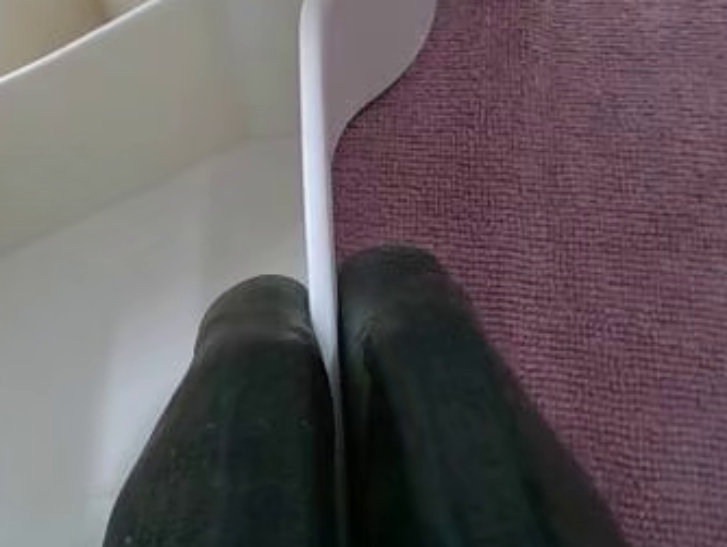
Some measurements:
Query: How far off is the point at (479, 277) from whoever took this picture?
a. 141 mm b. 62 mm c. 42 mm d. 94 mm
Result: a. 141 mm
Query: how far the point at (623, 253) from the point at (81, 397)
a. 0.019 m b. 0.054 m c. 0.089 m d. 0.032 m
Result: c. 0.089 m
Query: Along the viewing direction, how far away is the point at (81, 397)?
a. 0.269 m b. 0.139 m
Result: b. 0.139 m
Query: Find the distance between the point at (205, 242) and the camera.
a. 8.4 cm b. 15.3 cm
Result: b. 15.3 cm
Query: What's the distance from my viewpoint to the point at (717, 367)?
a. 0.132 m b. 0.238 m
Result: a. 0.132 m
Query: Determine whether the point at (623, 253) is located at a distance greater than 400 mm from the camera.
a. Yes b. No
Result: b. No
